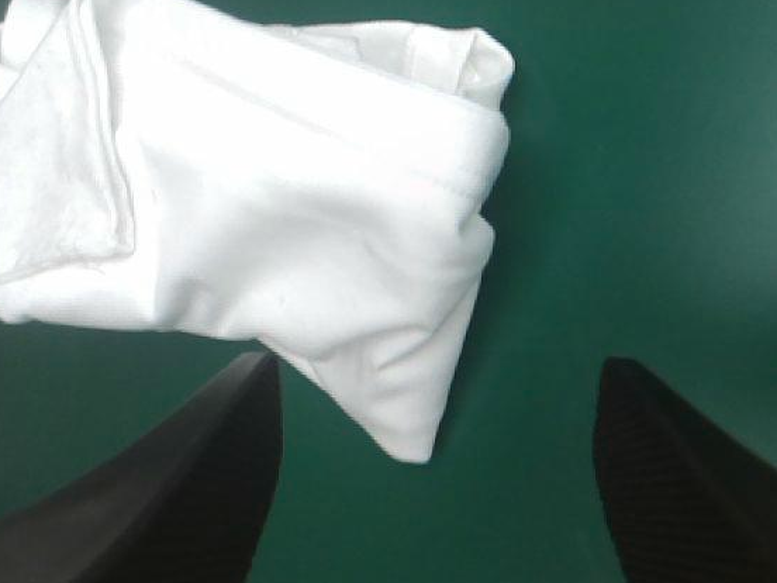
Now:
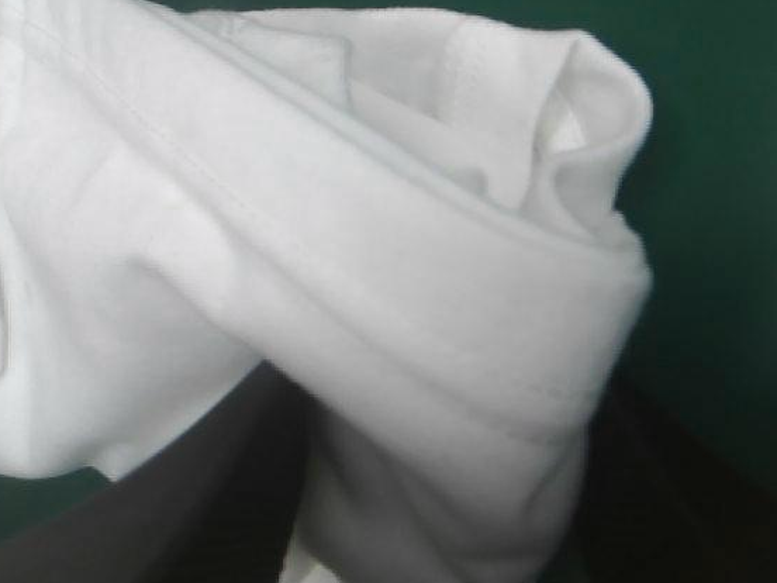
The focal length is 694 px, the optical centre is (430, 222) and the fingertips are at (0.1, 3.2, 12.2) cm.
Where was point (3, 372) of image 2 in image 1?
[135, 249]
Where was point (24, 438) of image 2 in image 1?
[150, 292]
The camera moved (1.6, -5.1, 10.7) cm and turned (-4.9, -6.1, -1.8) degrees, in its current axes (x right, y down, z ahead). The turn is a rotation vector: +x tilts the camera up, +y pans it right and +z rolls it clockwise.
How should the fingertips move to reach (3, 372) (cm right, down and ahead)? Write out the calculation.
In image 1: (135, 249)
Lens distortion: small
Corrected for the turn = (135, 249) rotated by (4.9, 6.1, 1.8) degrees = (219, 182)
Disparity in x = 219 − 3 = 216 px
Pixels from centre = 219 − 430 = -211 px
Depth = (focal length × move right − pixels from centre × move ahead) ÷ disparity = (694 × 1.6 − (-211) × 10.7) ÷ 216 = (1110.4 − (-2257.7)) ÷ 216 = 3368.1 ÷ 216 = 15.6 cm
Right of the camera = (x − centre x) × depth ÷ focal length = (3 − 430) × 15.6 ÷ 694 = -9.6 cm
Down from the camera = (y − centre y) × depth ÷ focal length = (372 − 222) × 15.6 ÷ 694 = 3.4 cm
From the fingertips = (right, down, depth) − fingertips = (-9.6, 3.4, 15.6) − (0.1, 3.2, 12.2) = (-9.7, 0.2, 3.4) cm
If I closed now, would that point be between the fingertips? no
